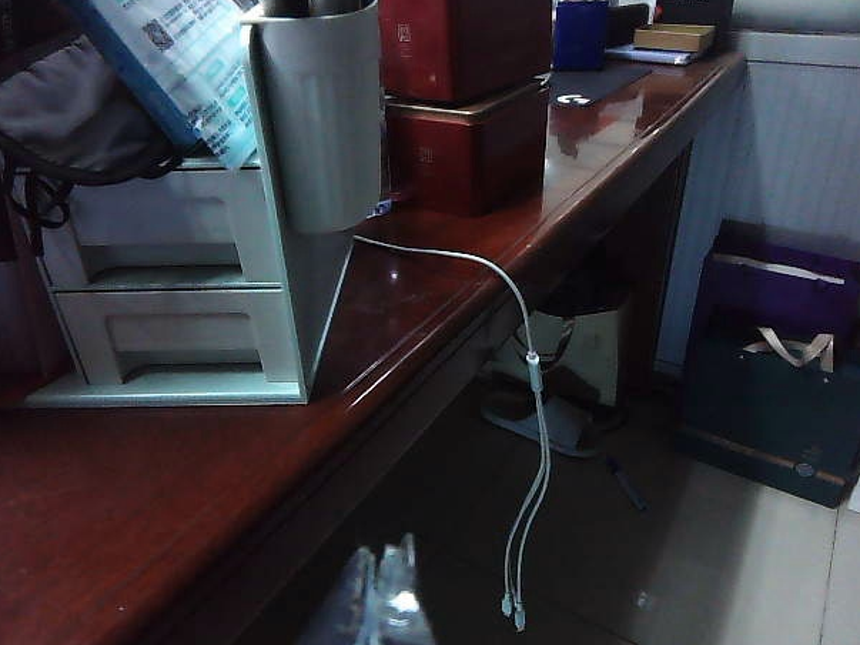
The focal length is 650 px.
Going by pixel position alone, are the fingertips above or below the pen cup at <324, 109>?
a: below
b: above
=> a
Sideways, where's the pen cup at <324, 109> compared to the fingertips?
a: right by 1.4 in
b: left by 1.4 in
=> b
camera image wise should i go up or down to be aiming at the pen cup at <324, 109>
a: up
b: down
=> a
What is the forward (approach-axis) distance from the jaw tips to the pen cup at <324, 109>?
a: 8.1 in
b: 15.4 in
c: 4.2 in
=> a
